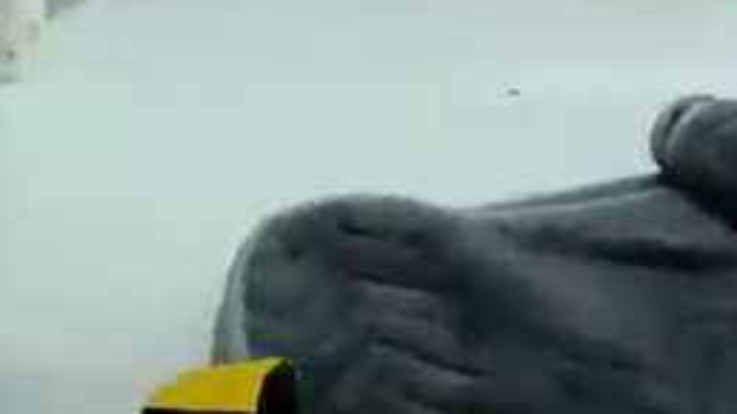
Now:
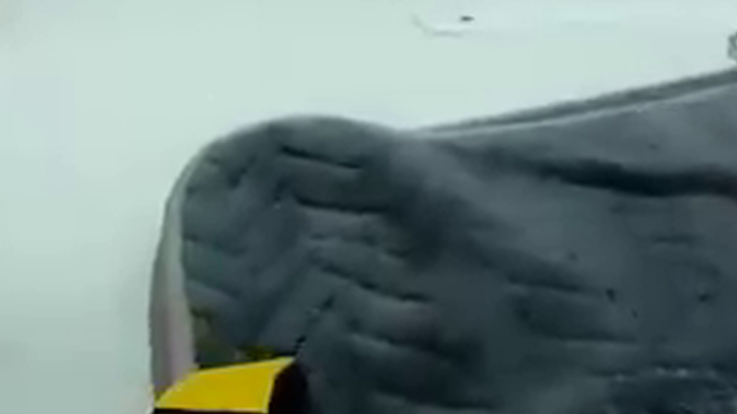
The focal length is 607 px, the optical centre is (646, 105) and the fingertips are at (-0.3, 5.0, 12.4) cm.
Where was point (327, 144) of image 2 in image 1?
[384, 222]
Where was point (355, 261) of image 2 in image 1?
[412, 334]
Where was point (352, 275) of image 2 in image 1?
[409, 348]
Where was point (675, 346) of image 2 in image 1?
out of view
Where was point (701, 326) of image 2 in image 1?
out of view
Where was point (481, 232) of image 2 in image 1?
[534, 308]
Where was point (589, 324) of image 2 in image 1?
[636, 397]
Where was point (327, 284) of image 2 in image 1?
[384, 355]
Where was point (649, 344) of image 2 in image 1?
out of view
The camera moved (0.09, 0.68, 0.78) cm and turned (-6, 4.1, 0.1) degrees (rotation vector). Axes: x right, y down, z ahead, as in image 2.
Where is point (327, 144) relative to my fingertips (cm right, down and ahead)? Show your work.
Match in image 1: (384, 222)
Lens distortion: too large to triangulate
Depth ~ 18.2 cm
Right of the camera ~ -10.6 cm
Down from the camera ~ 1.3 cm
Offset = (right, down, depth) - fingertips = (-10.6, 1.3, 18.2) - (-0.3, 5.0, 12.4) = (-10.3, -3.7, 5.8) cm
Is that point where the fingertips would close? no
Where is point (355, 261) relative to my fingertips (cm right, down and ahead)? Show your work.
Match in image 1: (412, 334)
Lens distortion: too large to triangulate
Depth ~ 15.5 cm
Right of the camera ~ -8.3 cm
Down from the camera ~ 4.4 cm
Offset = (right, down, depth) - fingertips = (-8.3, 4.4, 15.5) - (-0.3, 5.0, 12.4) = (-8.0, -0.6, 3.1) cm
Is that point where the fingertips would close? no
